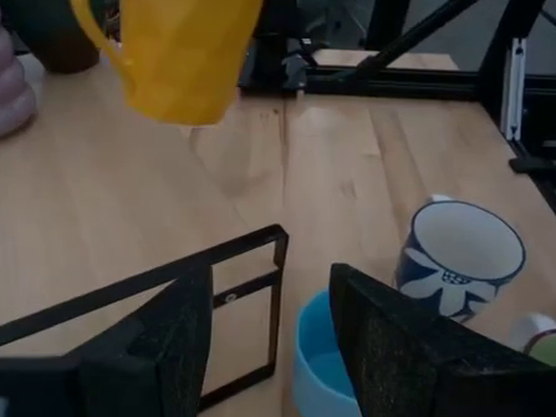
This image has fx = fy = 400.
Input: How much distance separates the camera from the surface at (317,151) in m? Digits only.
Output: 0.591
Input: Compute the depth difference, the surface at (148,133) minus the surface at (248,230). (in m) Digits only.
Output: 0.077
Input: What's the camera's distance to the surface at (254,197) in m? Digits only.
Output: 0.510
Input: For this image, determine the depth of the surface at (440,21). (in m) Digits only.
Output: 0.628
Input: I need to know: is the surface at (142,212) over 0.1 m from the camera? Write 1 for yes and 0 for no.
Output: 1
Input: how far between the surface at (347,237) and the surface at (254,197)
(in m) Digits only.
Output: 0.125
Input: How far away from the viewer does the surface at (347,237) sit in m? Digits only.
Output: 0.473
